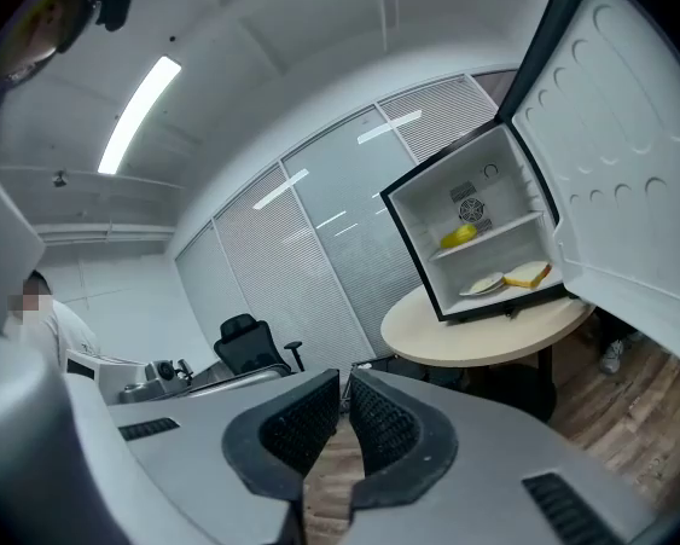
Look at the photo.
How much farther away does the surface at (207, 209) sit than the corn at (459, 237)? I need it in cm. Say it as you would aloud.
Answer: One hundred forty-nine centimetres.
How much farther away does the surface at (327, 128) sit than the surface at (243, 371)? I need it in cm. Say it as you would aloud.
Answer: Twenty-one centimetres.
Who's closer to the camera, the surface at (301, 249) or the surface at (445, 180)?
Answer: The surface at (445, 180).
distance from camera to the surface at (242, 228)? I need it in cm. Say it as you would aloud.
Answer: One hundred eighty-eight centimetres.
